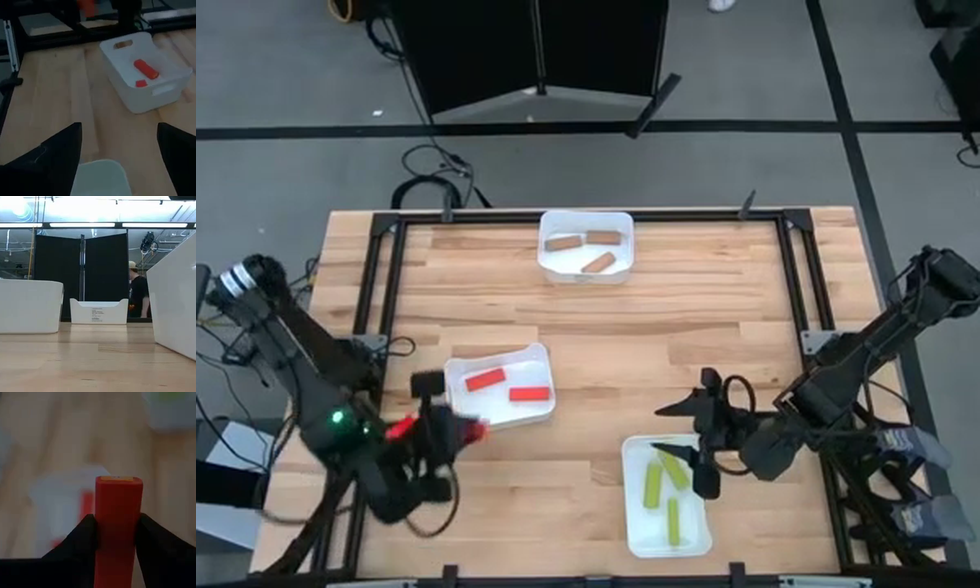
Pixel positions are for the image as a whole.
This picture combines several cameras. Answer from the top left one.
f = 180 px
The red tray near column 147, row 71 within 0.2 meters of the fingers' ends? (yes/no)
No
